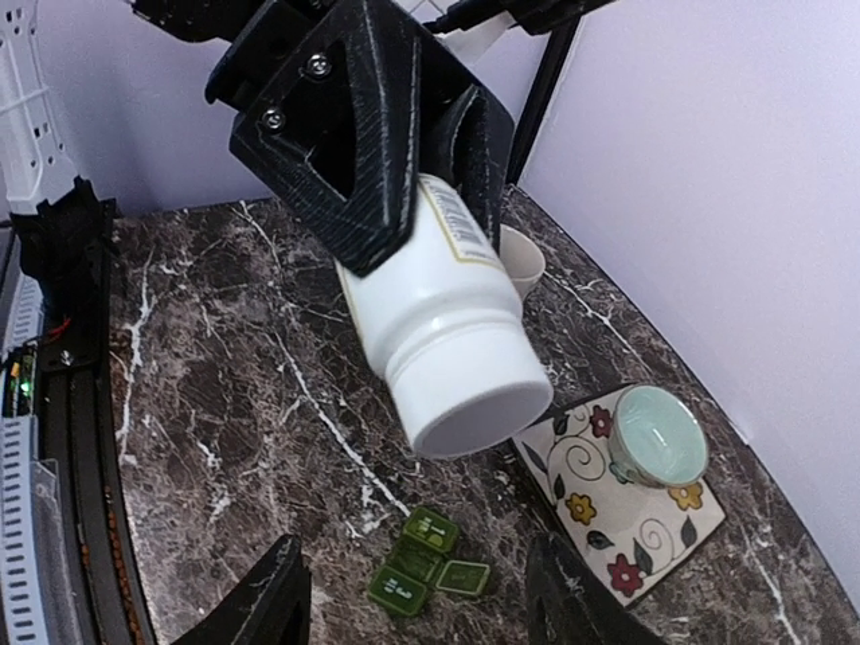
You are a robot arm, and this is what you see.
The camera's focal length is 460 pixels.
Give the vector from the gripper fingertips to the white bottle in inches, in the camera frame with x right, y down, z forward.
(0.1, -2.1, -0.5)
